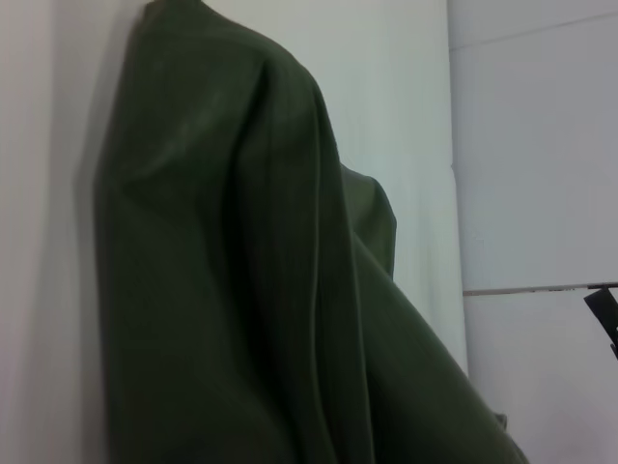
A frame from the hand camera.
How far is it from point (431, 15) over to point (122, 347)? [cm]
Around 66.9cm.
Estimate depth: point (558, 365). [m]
That's 0.701m.
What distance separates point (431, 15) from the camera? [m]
It's about 0.736m away.
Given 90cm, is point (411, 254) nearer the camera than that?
Yes.
